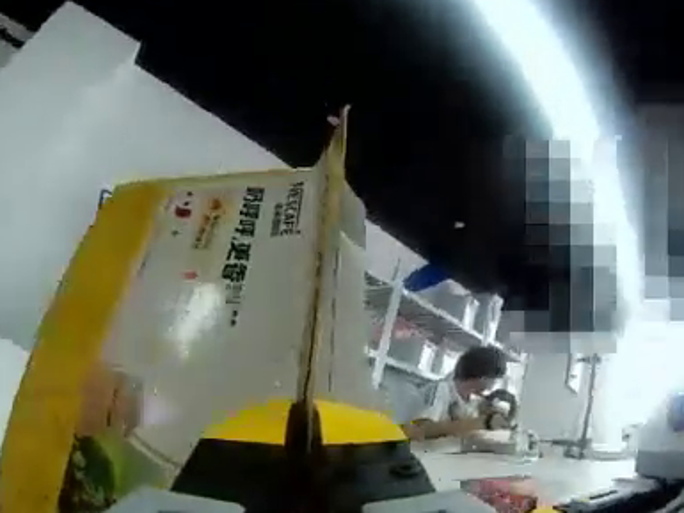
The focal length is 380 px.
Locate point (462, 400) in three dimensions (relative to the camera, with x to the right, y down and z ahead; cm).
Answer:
(61.2, 72.7, 172.4)

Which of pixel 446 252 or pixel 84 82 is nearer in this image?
pixel 84 82

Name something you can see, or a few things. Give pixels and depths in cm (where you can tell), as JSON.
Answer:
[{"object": "red box", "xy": [503, 497]}, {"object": "seated person", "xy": [468, 394], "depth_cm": 173.4}]

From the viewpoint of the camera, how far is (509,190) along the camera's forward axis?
2.762m

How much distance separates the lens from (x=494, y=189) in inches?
110.46

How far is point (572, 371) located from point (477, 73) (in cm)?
184.7

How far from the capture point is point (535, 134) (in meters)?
2.187

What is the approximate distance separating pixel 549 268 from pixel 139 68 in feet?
14.084

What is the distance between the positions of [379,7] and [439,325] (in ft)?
9.104

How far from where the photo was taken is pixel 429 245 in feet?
12.493

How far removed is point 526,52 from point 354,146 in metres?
1.536

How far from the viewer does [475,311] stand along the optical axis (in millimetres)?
3658

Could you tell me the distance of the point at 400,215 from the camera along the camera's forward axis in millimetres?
3448

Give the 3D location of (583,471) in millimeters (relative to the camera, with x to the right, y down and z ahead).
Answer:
(898, 803, 995)

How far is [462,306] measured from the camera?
139.89 inches

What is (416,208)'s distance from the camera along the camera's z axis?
3.304 m

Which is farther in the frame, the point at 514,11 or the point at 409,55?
the point at 409,55

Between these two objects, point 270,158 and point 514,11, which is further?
point 270,158
